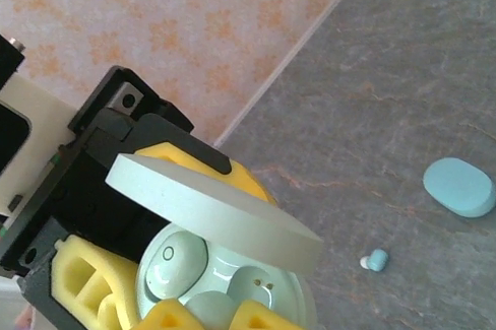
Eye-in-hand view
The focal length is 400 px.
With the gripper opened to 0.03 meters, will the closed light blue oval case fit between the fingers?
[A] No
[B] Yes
[A] No

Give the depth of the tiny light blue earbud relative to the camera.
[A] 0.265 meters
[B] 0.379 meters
[B] 0.379 meters

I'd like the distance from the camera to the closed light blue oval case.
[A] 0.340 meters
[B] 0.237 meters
[A] 0.340 meters

